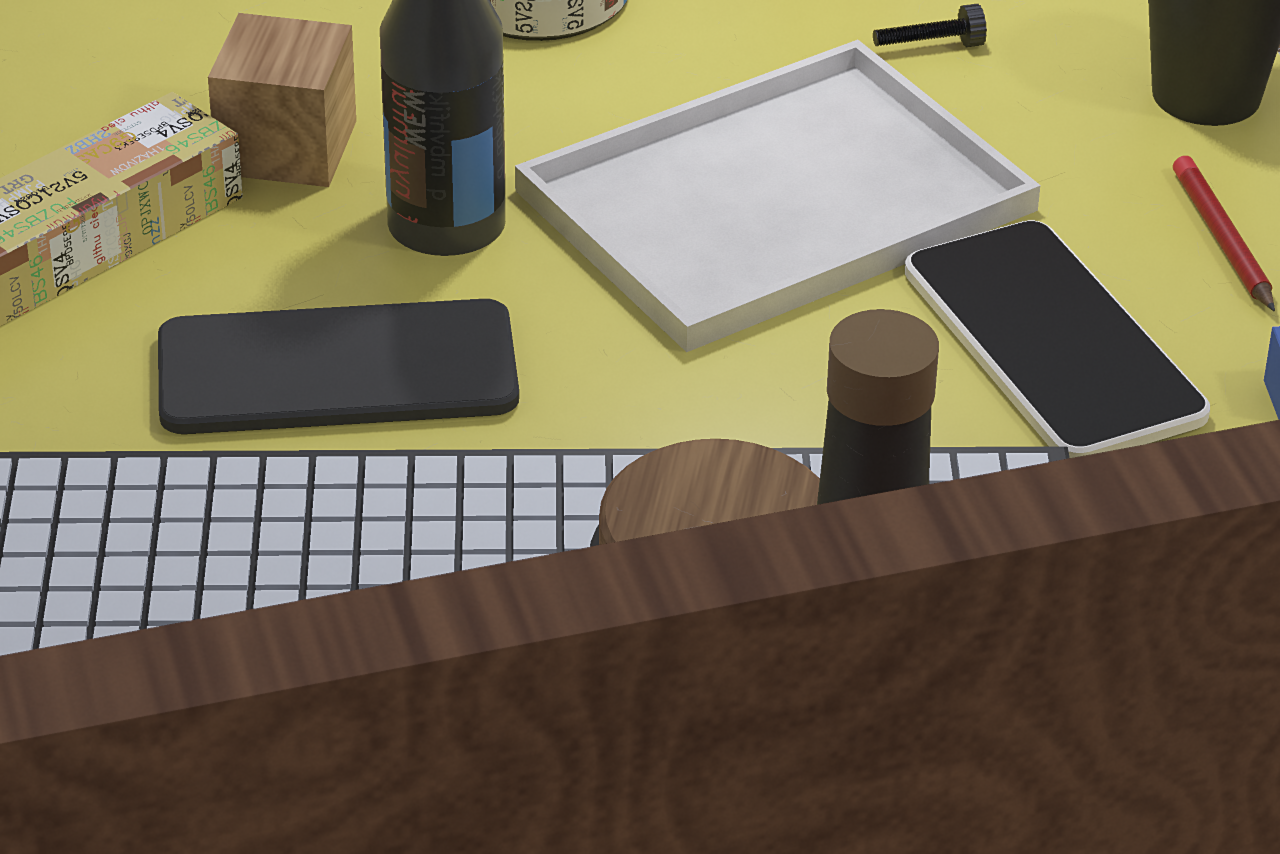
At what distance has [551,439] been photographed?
141.3 cm

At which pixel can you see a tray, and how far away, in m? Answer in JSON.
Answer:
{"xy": [773, 192], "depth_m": 1.537}

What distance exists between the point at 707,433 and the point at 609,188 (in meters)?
0.165

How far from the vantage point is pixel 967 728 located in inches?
24.55

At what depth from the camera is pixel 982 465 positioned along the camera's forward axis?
137.7 centimetres

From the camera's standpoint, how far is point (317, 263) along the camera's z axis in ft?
4.919

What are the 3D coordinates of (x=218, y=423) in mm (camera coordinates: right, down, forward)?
(-166, -1, 1409)

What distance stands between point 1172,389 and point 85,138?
465 mm

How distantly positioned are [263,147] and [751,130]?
21.4 centimetres

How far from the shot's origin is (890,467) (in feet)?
3.238

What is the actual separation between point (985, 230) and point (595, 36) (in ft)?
0.730

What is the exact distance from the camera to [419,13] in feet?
4.719

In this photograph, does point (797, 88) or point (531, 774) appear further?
point (797, 88)

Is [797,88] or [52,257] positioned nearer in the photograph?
[52,257]

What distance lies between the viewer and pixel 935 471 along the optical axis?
54.10 inches

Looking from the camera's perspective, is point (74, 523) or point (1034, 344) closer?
point (74, 523)

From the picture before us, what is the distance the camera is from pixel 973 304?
4.821ft

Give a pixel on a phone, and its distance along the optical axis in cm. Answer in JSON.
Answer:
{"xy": [336, 366], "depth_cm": 143.3}

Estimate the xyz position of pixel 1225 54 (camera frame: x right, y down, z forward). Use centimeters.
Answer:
(25.4, -16.2, 155.3)
